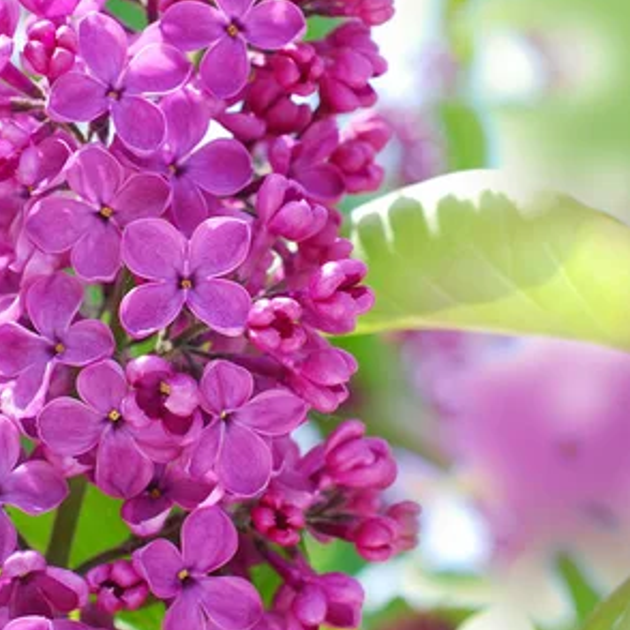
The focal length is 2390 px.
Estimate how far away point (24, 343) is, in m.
0.290
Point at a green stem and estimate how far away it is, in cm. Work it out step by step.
Location: (65, 523)
Opposite edges: (52, 564), (80, 476)
Apparent size = sqrt((80 - 52)**2 + (564 - 476)**2) = 92 px
Physical size ~ 1.2 cm
Distance = focal length * physical size / apparent size = 2390 * 1.2 / 92 = 31.2 cm
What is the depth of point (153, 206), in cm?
29.4
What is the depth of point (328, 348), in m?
0.295
